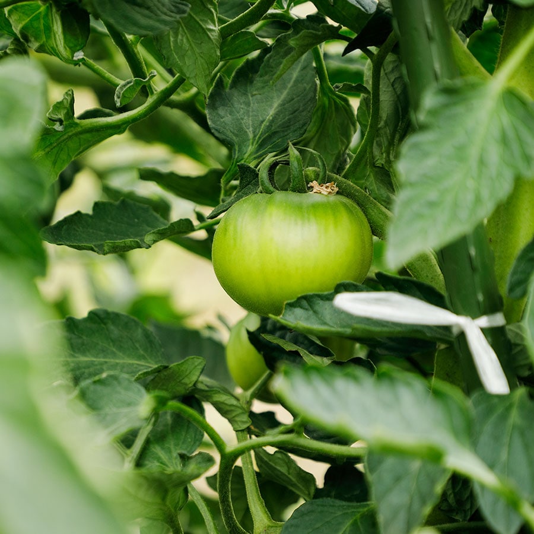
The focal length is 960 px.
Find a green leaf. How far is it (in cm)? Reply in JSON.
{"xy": [381, 410], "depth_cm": 31.0}
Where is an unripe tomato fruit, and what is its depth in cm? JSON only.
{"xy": [289, 248], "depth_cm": 43.0}
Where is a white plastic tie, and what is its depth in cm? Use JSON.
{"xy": [433, 317], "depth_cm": 36.9}
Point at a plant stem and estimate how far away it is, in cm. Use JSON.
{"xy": [374, 110], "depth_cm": 45.4}
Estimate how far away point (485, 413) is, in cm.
35.1
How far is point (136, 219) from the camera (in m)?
0.559
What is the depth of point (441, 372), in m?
0.425
